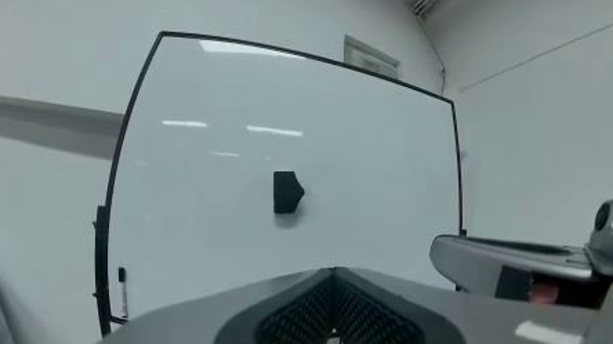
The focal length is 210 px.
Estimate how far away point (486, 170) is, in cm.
119.3
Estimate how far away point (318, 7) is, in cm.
108.8
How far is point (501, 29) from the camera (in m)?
1.12
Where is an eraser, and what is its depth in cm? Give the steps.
Position in the image: (287, 191)
Edge pixels: (289, 172), (289, 213)
Size in the image = 213 - 172 = 41 px
Real size ~ 10.7 cm
Distance = focal length * real size / size in the image = 210 * 10.7 / 41 = 54.8 cm
